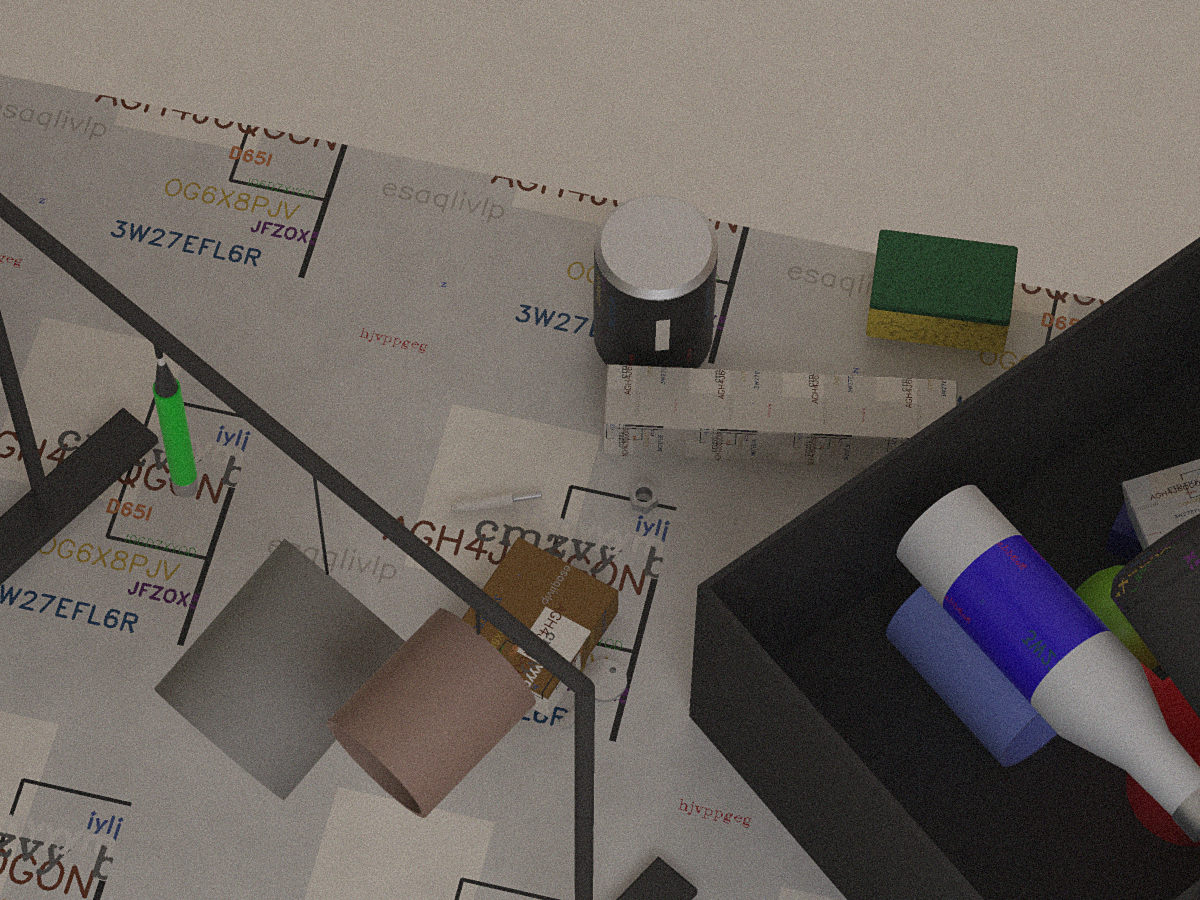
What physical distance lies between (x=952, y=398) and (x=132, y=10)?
1.272m

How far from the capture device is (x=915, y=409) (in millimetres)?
2184

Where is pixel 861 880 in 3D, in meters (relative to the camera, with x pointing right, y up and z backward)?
(0.147, -0.241, -2.030)

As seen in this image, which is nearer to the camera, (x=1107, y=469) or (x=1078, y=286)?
(x=1107, y=469)

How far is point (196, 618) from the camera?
2157 mm

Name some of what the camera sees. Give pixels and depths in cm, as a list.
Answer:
- key (603,683): 213.4 cm
- can (654,284): 214.3 cm

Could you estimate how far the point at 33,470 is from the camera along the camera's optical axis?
6.992ft

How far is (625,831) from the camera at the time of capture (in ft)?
6.864

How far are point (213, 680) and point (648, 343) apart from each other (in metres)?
0.431

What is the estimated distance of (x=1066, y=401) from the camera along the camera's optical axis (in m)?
2.136

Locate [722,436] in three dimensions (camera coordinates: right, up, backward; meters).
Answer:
(0.074, 0.008, -2.183)

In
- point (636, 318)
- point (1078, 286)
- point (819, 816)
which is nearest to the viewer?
point (819, 816)

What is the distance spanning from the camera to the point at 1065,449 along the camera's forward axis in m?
2.200

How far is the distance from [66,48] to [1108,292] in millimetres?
942

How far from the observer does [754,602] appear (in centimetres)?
204.3

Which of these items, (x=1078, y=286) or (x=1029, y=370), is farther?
(x=1078, y=286)

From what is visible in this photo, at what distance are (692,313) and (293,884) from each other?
0.414 metres

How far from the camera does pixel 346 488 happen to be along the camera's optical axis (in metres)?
1.760
